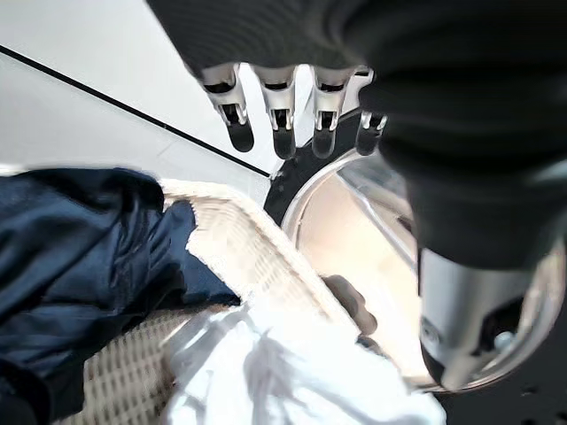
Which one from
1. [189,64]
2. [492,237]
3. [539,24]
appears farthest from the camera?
[189,64]

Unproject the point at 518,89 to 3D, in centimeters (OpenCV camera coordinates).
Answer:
(3.6, -2.2, 4.3)

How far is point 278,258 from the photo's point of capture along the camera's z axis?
0.302 metres

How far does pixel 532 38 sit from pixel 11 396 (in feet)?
0.568

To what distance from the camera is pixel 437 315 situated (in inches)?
3.28

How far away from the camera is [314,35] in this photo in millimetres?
62

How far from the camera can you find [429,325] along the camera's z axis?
0.088 metres

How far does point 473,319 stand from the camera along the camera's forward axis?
0.256ft

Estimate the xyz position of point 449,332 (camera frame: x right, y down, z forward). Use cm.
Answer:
(4.8, 3.1, 8.4)

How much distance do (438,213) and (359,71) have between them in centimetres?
5.8

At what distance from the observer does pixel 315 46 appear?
0.066 m

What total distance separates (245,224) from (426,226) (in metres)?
0.261

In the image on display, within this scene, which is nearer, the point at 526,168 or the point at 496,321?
the point at 526,168

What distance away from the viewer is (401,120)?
0.058m

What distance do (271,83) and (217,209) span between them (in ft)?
0.613

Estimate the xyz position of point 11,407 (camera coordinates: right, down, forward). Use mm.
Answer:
(-99, 64, 97)

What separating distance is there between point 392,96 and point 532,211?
0.035 metres

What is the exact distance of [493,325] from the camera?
0.078 meters

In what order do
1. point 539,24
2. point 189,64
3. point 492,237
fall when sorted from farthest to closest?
point 189,64, point 492,237, point 539,24

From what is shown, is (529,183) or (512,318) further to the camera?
(512,318)

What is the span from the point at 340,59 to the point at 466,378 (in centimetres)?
10.9

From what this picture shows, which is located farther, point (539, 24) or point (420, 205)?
point (420, 205)

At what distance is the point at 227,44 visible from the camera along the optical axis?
0.239 ft
